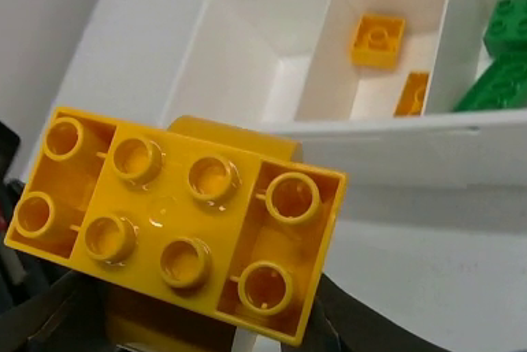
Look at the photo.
Calculate the distance from the yellow-orange lego at pixel (210,228) to the green brick at pixel (511,81).
Answer: 0.279 m.
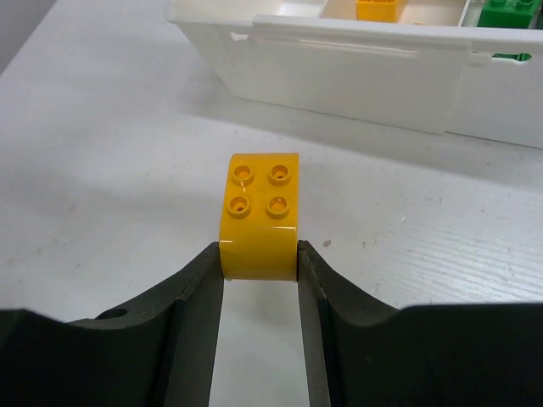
Calculate the distance from the green brick at pixel (501,13) to the yellow-orange lego at pixel (259,220).
Answer: 0.233 m.
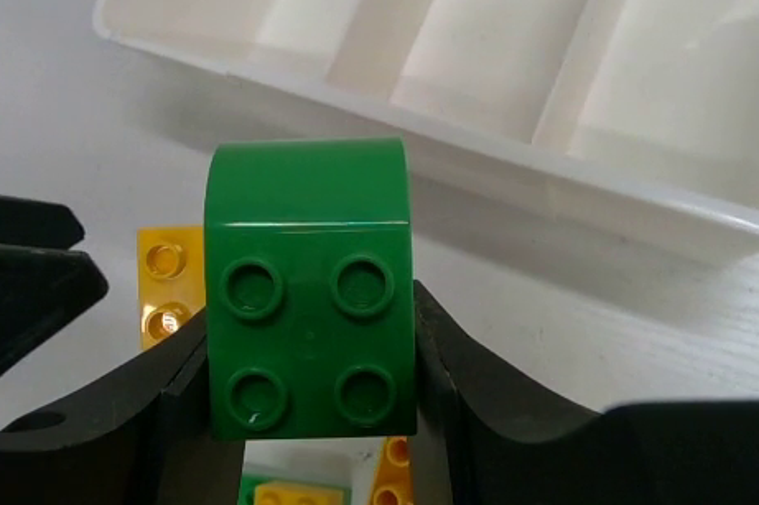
Calculate the distance from the yellow lego at pixel (170,249) to the small green square plastic brick at pixel (308,257).
Answer: 0.069 m.
